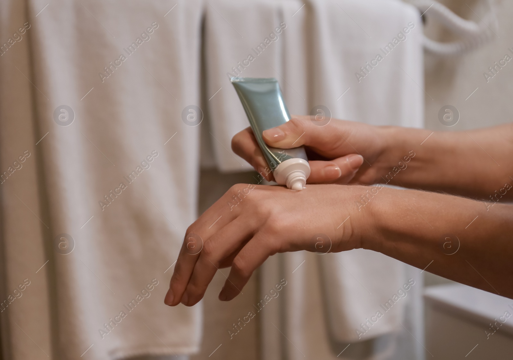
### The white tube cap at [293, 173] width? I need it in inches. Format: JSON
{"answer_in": 1.1}

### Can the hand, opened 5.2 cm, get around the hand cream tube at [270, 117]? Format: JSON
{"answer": true}

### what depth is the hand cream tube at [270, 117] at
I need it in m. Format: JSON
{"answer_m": 0.368}

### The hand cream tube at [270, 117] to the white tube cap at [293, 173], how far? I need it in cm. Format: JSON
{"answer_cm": 5.6}

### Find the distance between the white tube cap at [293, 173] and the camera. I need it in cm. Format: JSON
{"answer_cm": 34.5}

